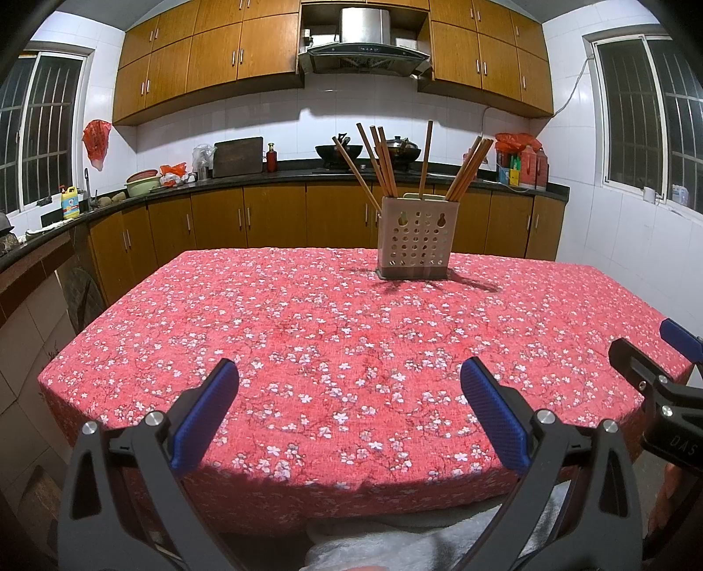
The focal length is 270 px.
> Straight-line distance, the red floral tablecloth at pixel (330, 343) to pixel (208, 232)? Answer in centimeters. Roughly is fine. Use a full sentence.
The straight-line distance between the red floral tablecloth at pixel (330, 343) and pixel (208, 232) is 154 cm.
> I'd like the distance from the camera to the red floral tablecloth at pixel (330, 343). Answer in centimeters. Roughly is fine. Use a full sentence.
The red floral tablecloth at pixel (330, 343) sits 30 cm from the camera.
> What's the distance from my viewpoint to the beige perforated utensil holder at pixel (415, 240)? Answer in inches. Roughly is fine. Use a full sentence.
Seen from the camera, the beige perforated utensil holder at pixel (415, 240) lies at a depth of 17 in.
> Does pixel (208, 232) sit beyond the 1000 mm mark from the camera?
yes
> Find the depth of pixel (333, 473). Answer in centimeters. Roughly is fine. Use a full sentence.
The estimated depth of pixel (333, 473) from the camera is 16 cm.
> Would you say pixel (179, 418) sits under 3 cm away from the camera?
no
